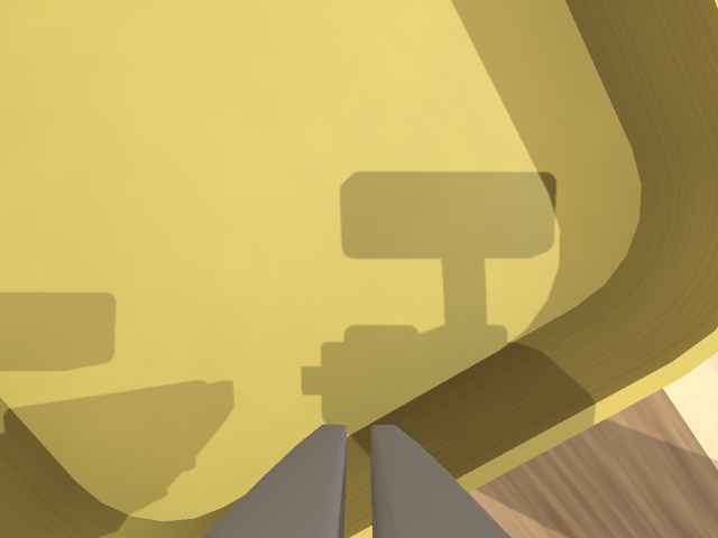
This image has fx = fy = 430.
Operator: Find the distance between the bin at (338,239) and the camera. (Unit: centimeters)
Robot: 18.7
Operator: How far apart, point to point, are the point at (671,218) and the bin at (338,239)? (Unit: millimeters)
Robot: 134
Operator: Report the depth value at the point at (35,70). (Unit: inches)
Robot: 6.6
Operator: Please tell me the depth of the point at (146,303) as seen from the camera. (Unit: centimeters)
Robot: 19.0
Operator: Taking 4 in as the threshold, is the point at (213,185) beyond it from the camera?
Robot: Yep.
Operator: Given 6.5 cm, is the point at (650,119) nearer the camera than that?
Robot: Nope.
